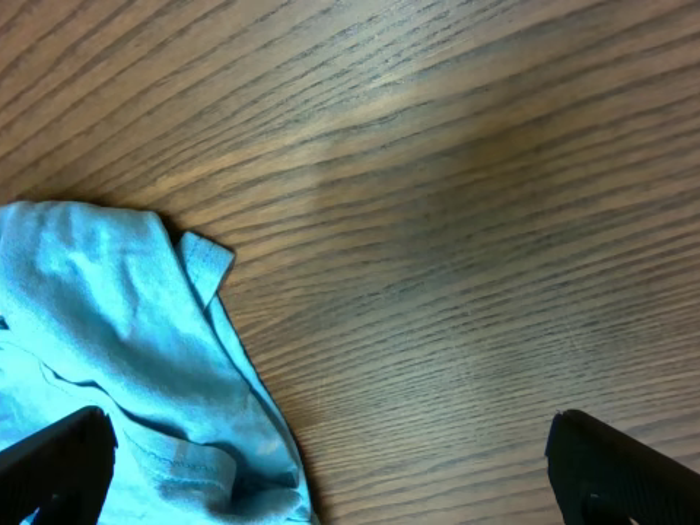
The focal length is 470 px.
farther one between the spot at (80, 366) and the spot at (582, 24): The spot at (80, 366).
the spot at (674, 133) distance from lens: 6.1 inches.
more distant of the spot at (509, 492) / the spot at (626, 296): The spot at (509, 492).
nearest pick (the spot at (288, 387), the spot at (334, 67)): The spot at (334, 67).
